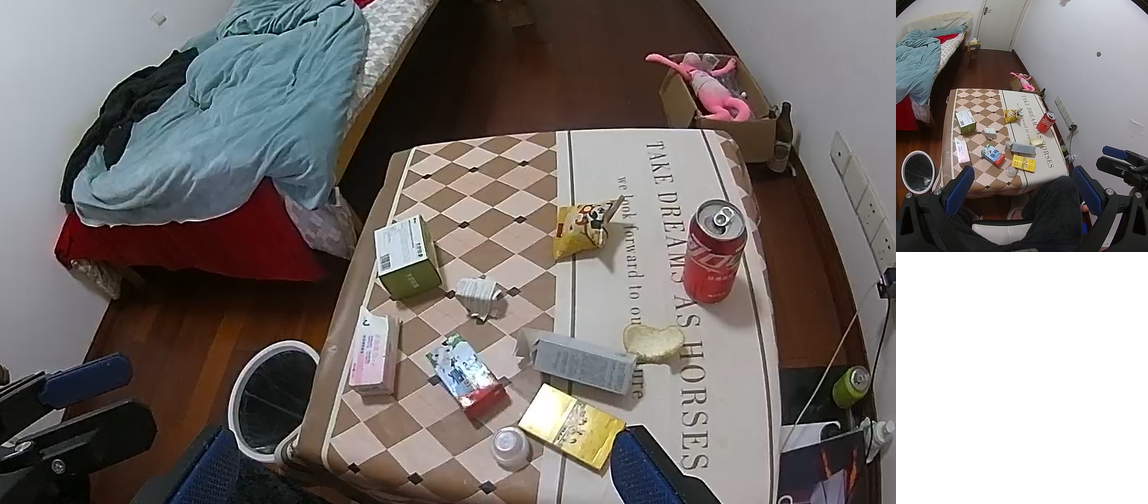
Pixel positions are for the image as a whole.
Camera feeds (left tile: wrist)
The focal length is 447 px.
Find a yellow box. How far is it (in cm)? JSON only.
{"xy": [572, 424], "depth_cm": 41.5}
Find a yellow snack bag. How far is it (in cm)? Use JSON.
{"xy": [583, 230], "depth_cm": 50.3}
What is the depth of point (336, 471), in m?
0.51
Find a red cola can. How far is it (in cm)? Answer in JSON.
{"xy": [715, 262], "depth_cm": 37.4}
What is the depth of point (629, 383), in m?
0.40
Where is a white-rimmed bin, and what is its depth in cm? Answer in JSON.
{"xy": [237, 394], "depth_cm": 85.4}
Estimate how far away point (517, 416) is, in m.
0.46
